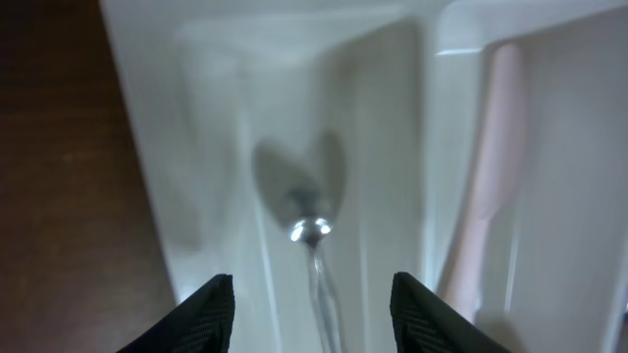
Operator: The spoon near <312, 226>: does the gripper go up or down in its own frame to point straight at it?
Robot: Move down.
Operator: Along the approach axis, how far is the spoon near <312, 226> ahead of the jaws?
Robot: 0.064 m from the fingertips.
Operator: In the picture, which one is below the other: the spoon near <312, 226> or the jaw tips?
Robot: In the picture, the jaw tips are below the spoon near <312, 226>.
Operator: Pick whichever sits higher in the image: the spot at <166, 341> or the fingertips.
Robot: The fingertips are higher in the image.
